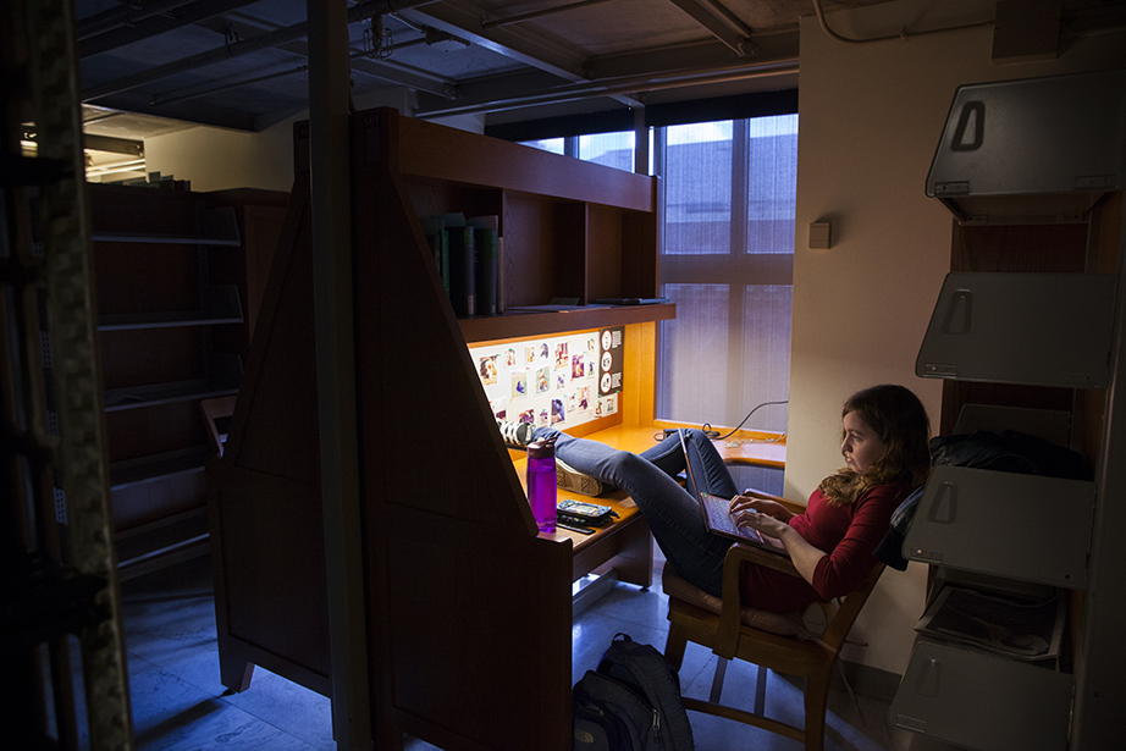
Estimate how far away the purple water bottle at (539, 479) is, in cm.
227.0
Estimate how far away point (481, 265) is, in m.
2.434
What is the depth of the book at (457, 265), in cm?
237.9
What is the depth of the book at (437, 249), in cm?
230.5
